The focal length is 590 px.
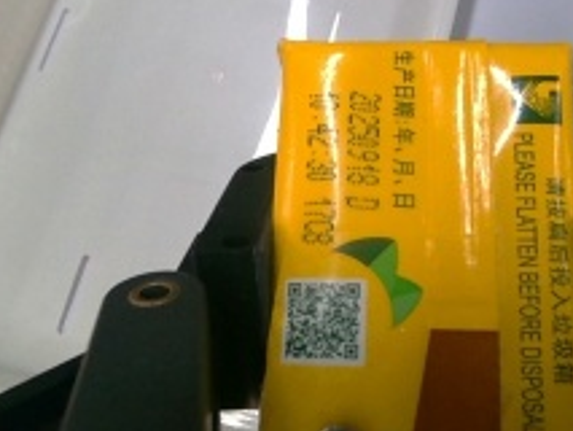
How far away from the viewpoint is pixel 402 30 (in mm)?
282

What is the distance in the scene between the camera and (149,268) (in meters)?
0.271

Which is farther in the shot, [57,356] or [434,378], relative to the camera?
[57,356]

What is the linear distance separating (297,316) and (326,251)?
10 millimetres

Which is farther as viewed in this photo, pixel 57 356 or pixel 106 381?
pixel 57 356

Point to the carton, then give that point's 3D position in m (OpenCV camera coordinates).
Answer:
[423,284], at (0.020, 0.010, 0.082)

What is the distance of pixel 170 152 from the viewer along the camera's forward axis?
0.284 metres

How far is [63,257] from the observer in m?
0.278

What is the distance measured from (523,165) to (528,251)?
0.013m

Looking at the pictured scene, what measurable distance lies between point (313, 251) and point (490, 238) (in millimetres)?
26

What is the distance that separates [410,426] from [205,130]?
224 millimetres

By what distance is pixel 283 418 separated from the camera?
80 millimetres

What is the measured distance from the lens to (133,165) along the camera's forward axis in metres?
0.284

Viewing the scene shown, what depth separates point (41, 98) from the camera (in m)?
0.300

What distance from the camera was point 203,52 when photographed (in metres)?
0.294

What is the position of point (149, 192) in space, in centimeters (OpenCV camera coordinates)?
(-6.2, -1.1, 28.0)

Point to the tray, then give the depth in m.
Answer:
[133,55], 0.299 m

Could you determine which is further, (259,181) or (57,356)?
(57,356)

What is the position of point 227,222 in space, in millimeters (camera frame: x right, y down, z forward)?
(-8, 1, 88)
